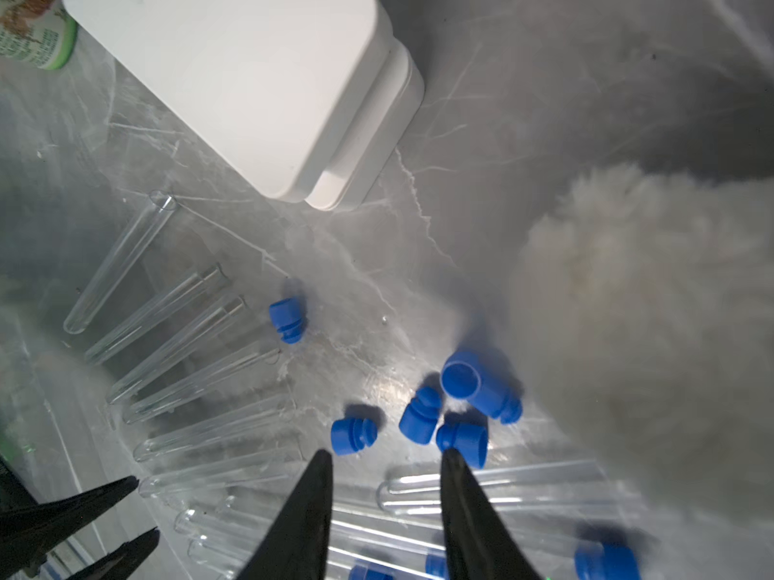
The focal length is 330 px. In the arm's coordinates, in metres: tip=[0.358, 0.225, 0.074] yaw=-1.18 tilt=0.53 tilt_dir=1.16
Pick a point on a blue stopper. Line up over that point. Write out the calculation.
Blue stopper: at (421, 413)
Where the gripper would land: (426, 391)
Gap right in the image ≈ -0.001 m
Gap up in the image ≈ -0.007 m
Image right, in the arm's axes = (cos(yaw), sin(yaw)) = (cos(-1.18), sin(-1.18)) = (0.381, -0.925)
Image up, in the arm's axes = (-sin(yaw), cos(yaw)) = (0.925, 0.381)
Move = gap right * image right + gap up * image up = -0.001 * (0.381, -0.925) + (-0.007) * (0.925, 0.381) = (-0.007, -0.002) m
Goal = tip + move = (0.358, 0.225) + (-0.007, -0.002) = (0.351, 0.223) m
Distance to move = sqrt((-0.007)^2 + (-0.002)^2) = 0.007 m
Already lined up (within 0.02 m)? 0.007 < 0.02, so yes
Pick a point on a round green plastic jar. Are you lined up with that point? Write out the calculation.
Round green plastic jar: at (28, 31)
Where the gripper would land: (426, 391)
Gap right in the image ≈ -0.251 m
Gap up in the image ≈ 0.184 m
Image right, in the arm's axes = (cos(yaw), sin(yaw)) = (cos(-1.18), sin(-1.18)) = (0.381, -0.925)
Image up, in the arm's axes = (-sin(yaw), cos(yaw)) = (0.925, 0.381)
Move = gap right * image right + gap up * image up = -0.251 * (0.381, -0.925) + 0.184 * (0.925, 0.381) = (0.075, 0.302) m
Goal = tip + move = (0.358, 0.225) + (0.075, 0.302) = (0.433, 0.527) m
Distance to move = sqrt(0.075^2 + 0.302^2) = 0.311 m
Lined up (within 0.02 m)? 0.311 >= 0.02, so no
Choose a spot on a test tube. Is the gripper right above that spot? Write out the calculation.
Test tube: at (160, 206)
Where the gripper would land: (426, 391)
Gap right in the image ≈ -0.177 m
Gap up in the image ≈ 0.086 m
Image right, in the arm's axes = (cos(yaw), sin(yaw)) = (cos(-1.18), sin(-1.18)) = (0.381, -0.925)
Image up, in the arm's axes = (-sin(yaw), cos(yaw)) = (0.925, 0.381)
Move = gap right * image right + gap up * image up = -0.177 * (0.381, -0.925) + 0.086 * (0.925, 0.381) = (0.012, 0.196) m
Goal = tip + move = (0.358, 0.225) + (0.012, 0.196) = (0.370, 0.421) m
Distance to move = sqrt(0.012^2 + 0.196^2) = 0.196 m
Lined up (within 0.02 m)? 0.196 >= 0.02, so no
